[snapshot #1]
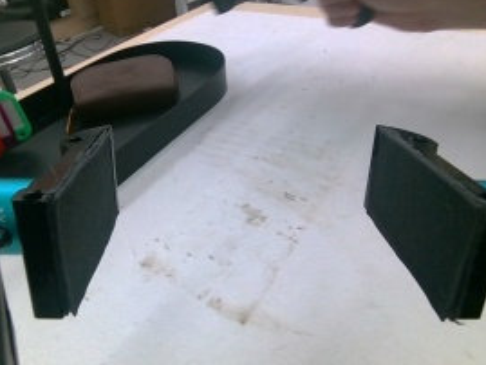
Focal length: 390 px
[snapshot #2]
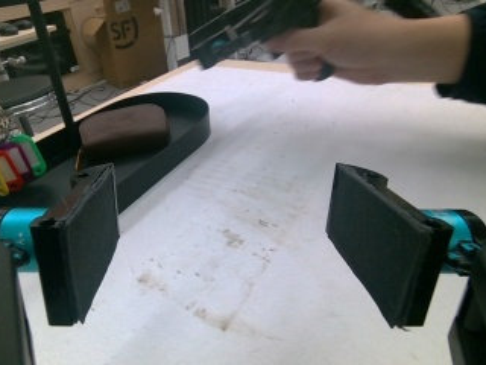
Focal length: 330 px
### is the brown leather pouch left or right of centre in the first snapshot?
Left.

